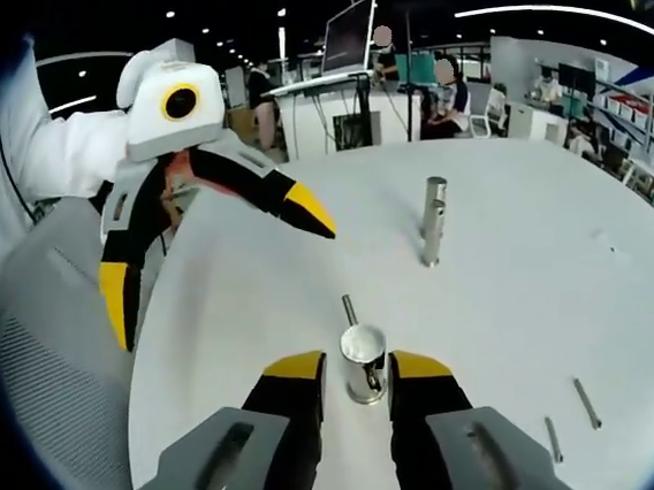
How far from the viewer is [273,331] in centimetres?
17.9

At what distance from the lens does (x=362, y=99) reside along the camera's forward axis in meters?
0.710

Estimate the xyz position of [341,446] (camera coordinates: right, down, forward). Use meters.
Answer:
(0.006, 0.116, 0.105)

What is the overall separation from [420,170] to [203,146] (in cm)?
34.3

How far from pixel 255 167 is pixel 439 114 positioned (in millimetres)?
2226

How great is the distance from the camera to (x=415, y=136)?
190.0 centimetres

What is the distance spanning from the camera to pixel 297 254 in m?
0.250

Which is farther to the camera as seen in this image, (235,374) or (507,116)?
(507,116)

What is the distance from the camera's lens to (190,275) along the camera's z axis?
0.247m

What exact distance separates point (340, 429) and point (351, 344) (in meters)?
0.070

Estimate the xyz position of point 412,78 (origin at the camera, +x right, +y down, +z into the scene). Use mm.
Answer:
(595, -1205, 1386)

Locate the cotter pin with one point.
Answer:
(349,309)

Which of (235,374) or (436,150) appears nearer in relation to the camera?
(235,374)

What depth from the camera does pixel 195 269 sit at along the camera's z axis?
10.03 inches

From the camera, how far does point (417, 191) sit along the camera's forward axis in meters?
0.324

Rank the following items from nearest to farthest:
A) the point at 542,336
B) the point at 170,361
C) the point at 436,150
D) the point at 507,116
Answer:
the point at 542,336 < the point at 170,361 < the point at 436,150 < the point at 507,116

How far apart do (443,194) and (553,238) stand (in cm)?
17.1

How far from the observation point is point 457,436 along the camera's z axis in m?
0.042
